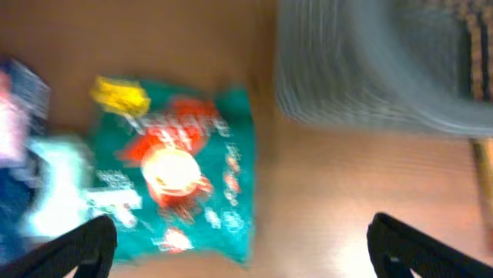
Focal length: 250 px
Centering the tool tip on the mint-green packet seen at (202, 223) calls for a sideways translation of two inches to the left.
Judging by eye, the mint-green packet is twelve inches from the camera.
